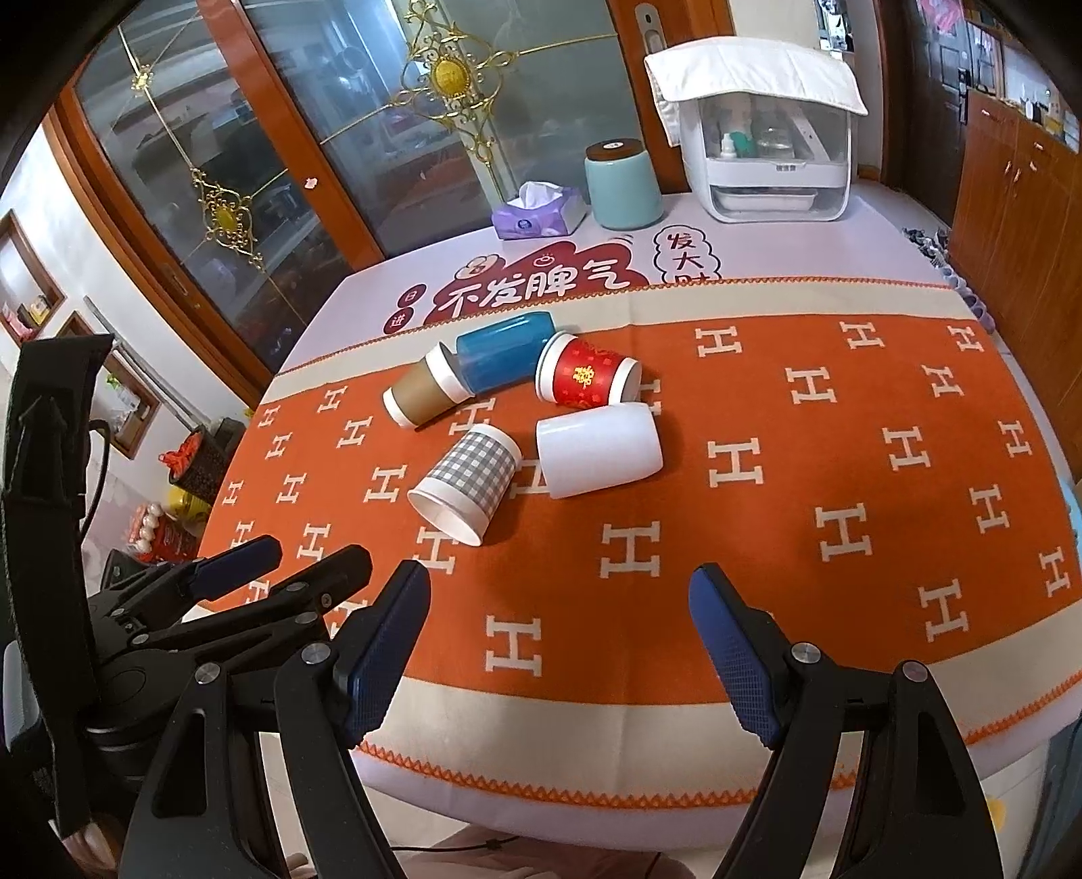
Quick one: is the purple tissue pack farther from the lens than the blue cup near column 498, row 355, or closer? farther
Is the white cup near column 606, row 447 skinnier than 0.03 meters? True or false? false
depth relative to the camera, the red cup near column 576, row 373 vs the purple tissue pack: farther or closer? closer
in the picture, is the red cup near column 576, row 373 down or up relative to the purple tissue pack? down
Thinking about the purple tissue pack, would the white cup near column 606, row 447 need to go farther away from the camera or closer to the camera to end up in the same spot? farther
In the image, is the blue cup near column 498, row 355 down or up with respect to the purple tissue pack? down
